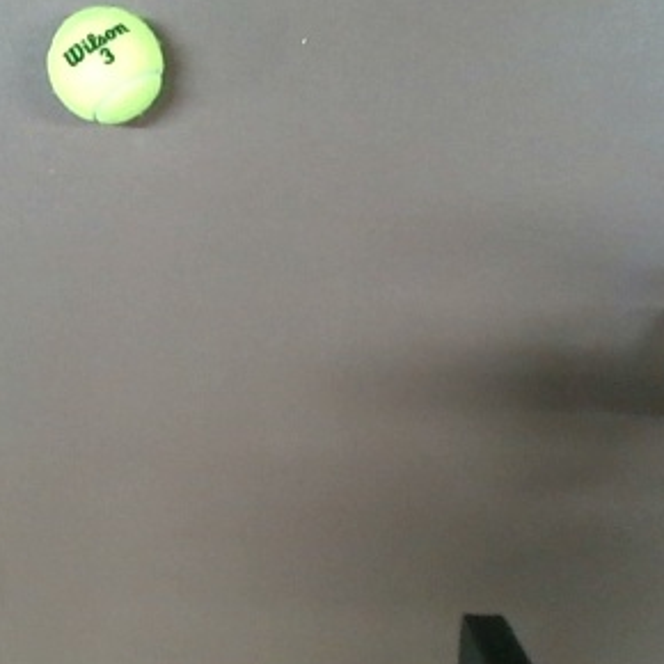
Not the length, the width: how wide is the tennis ball at (x=106, y=65)?
[A] 69 millimetres
[B] 15 millimetres
[C] 42 millimetres
[D] 25 millimetres
Answer:
[A] 69 millimetres
